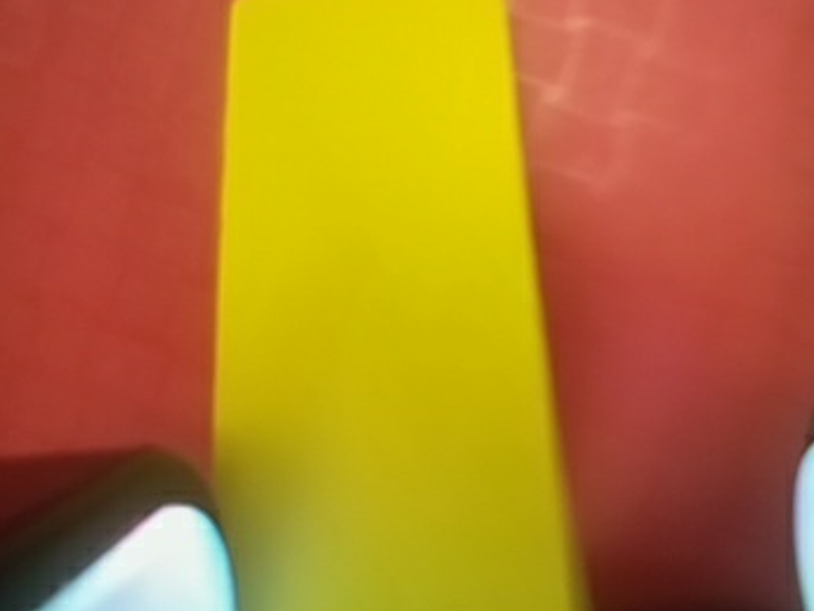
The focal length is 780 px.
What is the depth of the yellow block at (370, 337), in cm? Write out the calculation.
Real span ≈ 3.1 cm
Edge pixels: (217, 359), (541, 314)
Span in the image = sqrt((541 - 217)^2 + (359 - 314)^2) = 327 px
Depth = focal length * real span / span in the image = 780 * 3.1 / 327 = 7.4 cm
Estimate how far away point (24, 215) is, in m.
0.091
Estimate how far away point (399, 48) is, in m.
0.081
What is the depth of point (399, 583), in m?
0.066
